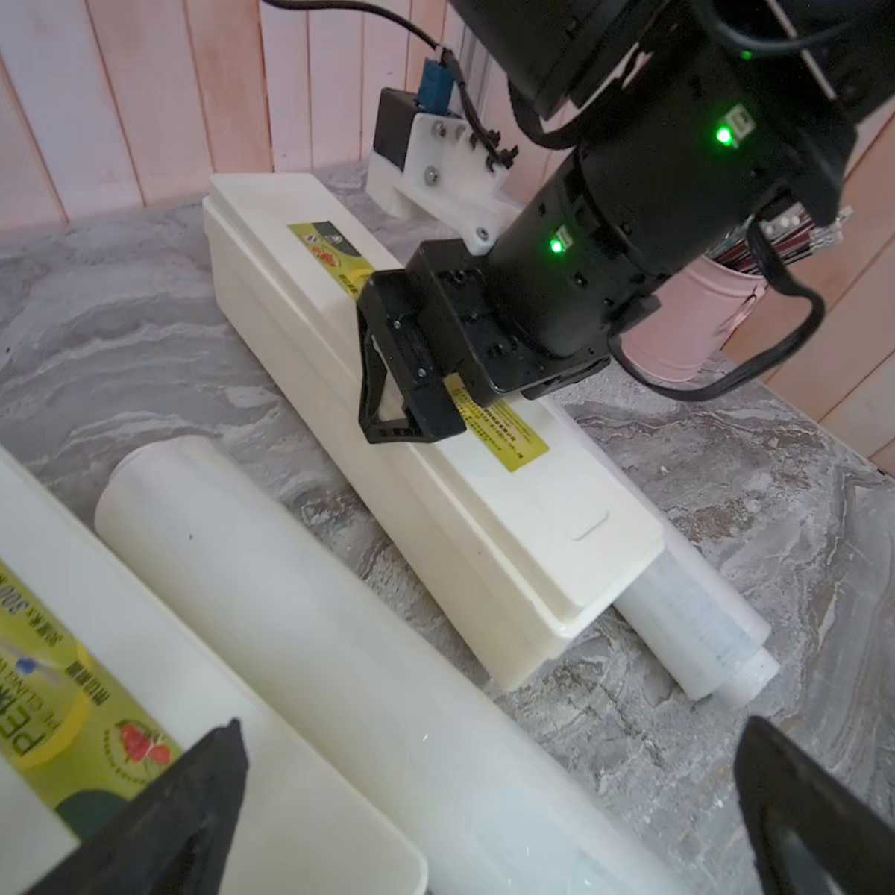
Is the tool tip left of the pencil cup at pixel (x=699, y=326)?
Yes.
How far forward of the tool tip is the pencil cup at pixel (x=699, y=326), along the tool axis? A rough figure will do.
Something like 38 centimeters.
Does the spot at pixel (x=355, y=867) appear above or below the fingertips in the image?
In the image, the spot at pixel (x=355, y=867) is below the fingertips.
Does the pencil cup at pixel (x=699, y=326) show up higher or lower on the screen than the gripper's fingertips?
In the camera image, the pencil cup at pixel (x=699, y=326) appears higher than the gripper's fingertips.
